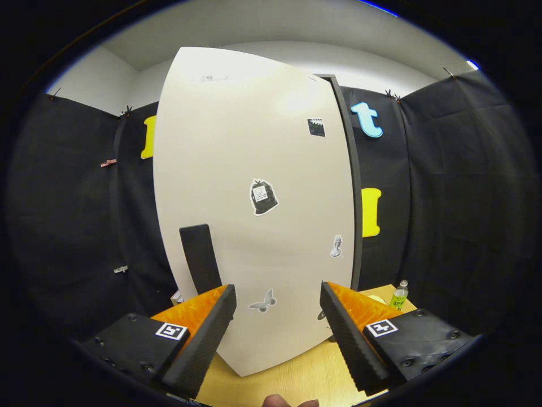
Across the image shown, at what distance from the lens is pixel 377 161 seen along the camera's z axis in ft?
2.726

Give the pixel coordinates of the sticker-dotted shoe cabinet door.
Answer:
(254, 198)

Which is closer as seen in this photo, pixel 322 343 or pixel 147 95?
pixel 322 343

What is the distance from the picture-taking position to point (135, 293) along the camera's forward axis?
2.276 feet

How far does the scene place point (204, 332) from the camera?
0.226 ft

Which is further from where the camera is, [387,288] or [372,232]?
[372,232]

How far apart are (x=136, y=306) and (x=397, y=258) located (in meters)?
1.546

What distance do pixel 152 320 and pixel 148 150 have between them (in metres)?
1.023

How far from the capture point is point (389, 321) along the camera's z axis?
0.058m

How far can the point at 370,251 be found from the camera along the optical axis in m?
0.864

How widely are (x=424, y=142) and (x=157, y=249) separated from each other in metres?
1.534

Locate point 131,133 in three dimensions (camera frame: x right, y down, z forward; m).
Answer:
(-0.817, -0.483, 0.779)

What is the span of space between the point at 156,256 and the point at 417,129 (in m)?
1.600

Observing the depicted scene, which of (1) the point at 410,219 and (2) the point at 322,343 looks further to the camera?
(1) the point at 410,219

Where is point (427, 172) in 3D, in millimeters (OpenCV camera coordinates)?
(835, -203, 715)

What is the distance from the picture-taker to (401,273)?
0.862 m

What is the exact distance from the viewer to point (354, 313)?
3.30 inches

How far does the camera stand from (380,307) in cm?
8.2
